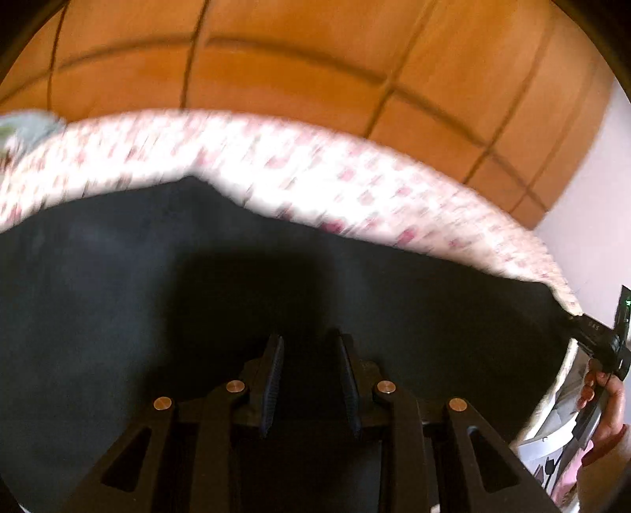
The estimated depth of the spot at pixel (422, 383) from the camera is 13 centimetres.
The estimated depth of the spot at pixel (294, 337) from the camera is 13 centimetres.
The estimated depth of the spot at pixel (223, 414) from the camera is 6 centimetres.
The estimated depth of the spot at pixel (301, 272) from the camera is 16 centimetres.
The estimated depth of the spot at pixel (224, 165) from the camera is 24 centimetres.
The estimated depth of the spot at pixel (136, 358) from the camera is 9 centimetres.
